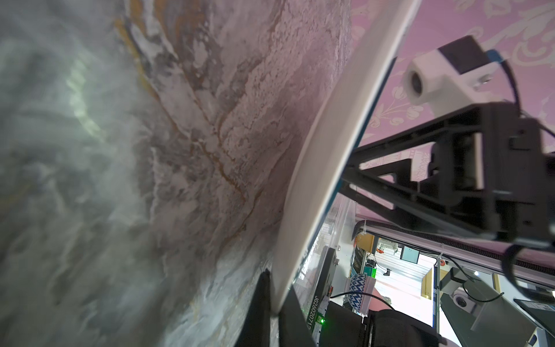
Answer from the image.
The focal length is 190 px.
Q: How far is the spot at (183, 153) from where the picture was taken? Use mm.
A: approx. 70 mm
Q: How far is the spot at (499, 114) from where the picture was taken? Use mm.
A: approx. 95 mm
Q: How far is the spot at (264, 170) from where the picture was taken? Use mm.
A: approx. 119 mm
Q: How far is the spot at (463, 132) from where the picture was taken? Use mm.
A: approx. 103 mm
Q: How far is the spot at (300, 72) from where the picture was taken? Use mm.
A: approx. 139 mm
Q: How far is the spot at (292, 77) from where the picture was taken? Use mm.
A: approx. 130 mm
